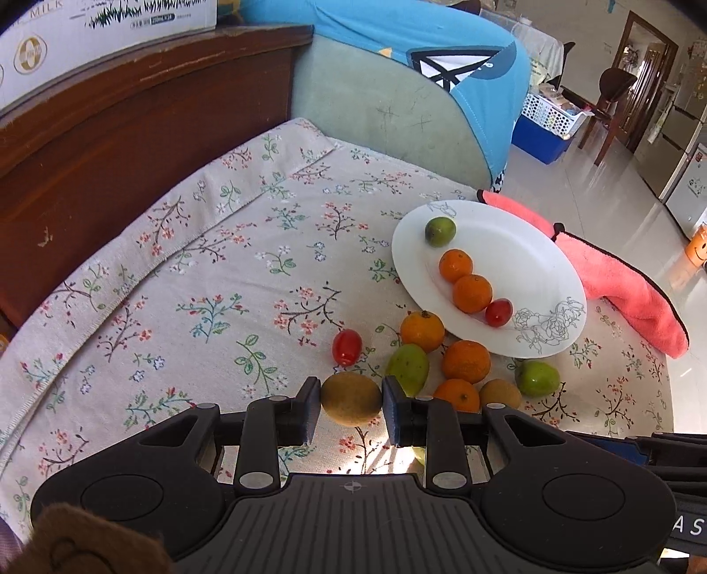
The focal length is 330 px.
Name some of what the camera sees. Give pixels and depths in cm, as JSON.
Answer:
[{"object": "white plate", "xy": [530, 261], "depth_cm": 32.0}, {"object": "brown kiwi", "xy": [351, 398], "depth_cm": 13.9}, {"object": "green cushioned seat", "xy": [376, 102], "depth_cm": 39.1}, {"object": "red tomato", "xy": [498, 312], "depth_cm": 24.8}, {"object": "dark wooden headboard", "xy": [111, 133], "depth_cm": 17.9}, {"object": "green fruit", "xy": [440, 231], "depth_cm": 29.7}]

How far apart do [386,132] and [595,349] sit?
0.382 meters

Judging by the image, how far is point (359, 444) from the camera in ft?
0.631

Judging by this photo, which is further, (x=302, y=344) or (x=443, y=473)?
(x=302, y=344)

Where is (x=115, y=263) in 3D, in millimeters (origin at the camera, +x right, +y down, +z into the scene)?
(-189, -33, 212)

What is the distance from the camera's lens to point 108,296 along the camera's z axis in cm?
20.7

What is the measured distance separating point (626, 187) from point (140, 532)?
2868 mm

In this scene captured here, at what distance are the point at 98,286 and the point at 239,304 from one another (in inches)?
4.69

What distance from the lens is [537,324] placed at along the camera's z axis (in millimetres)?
263

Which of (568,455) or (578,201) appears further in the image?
(578,201)

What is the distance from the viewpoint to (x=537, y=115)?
1.325 metres

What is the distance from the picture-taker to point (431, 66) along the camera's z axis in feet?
1.066

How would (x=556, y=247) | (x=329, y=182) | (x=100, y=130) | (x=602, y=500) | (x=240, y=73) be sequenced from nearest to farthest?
1. (x=602, y=500)
2. (x=100, y=130)
3. (x=240, y=73)
4. (x=556, y=247)
5. (x=329, y=182)

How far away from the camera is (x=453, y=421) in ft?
0.285

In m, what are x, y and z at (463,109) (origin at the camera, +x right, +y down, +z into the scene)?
(0.138, -0.248, 0.349)

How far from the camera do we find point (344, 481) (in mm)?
61

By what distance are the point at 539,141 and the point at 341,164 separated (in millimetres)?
1588

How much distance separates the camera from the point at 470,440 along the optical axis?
0.092 m
